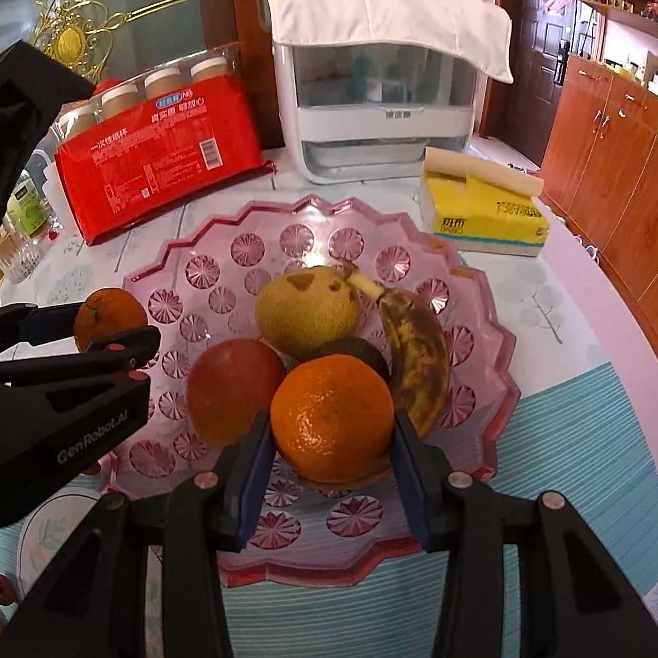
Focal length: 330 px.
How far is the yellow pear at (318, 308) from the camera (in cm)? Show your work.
Real span ≈ 7.1 cm
Endpoints: (258, 328), (358, 296)
Span in pixels = √((358 - 258)² + (328 - 296)²) = 105 px
Depth = focal length · real span / span in pixels = 330 · 7.1 / 105 = 22.3 cm
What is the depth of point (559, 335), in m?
0.252
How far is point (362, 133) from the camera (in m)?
0.329
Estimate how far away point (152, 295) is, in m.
0.226
